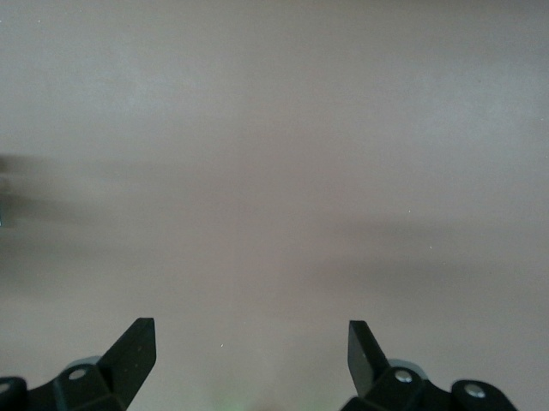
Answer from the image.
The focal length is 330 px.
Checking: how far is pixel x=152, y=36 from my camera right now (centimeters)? 52 cm
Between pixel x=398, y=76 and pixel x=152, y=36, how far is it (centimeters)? 40 cm
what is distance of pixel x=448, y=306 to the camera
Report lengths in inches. 24 in
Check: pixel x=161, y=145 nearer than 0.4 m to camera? no
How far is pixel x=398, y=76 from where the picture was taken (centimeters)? 54 cm
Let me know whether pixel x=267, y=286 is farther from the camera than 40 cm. yes
